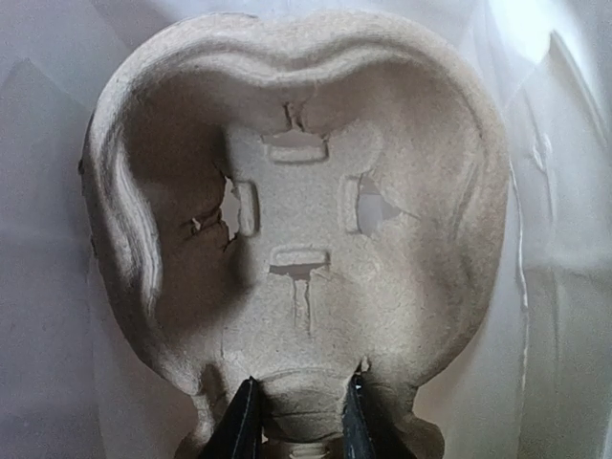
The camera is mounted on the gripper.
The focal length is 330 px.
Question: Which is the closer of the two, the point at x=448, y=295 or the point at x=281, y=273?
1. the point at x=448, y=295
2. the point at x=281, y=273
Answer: 1

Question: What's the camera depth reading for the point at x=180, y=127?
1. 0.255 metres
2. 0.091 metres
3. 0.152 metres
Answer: 2

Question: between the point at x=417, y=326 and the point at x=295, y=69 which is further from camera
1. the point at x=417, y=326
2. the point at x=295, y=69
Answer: 1

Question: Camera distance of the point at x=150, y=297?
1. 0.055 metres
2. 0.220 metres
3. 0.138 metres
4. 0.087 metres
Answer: 4

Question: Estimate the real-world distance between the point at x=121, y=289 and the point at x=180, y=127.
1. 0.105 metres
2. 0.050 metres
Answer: 2

